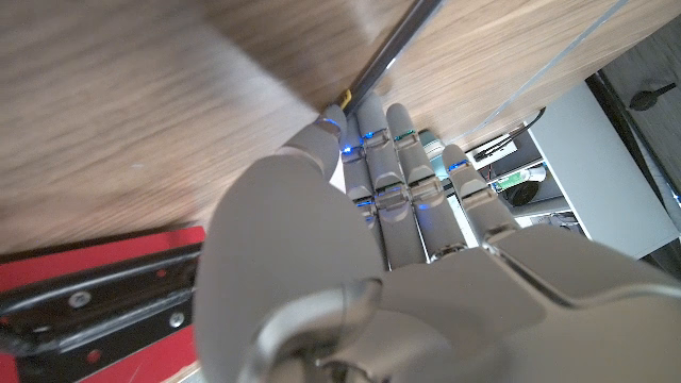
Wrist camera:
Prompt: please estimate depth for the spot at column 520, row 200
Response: About 75.8in.

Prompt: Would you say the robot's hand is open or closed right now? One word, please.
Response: Closed

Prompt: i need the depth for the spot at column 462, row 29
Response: About 4.8in.

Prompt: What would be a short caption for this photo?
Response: Grey robot hand over a wooden surface

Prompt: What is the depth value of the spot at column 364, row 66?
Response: About 4.5in.

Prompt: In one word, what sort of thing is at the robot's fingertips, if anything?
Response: Stick

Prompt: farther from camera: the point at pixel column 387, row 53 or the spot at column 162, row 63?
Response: The point at pixel column 387, row 53.

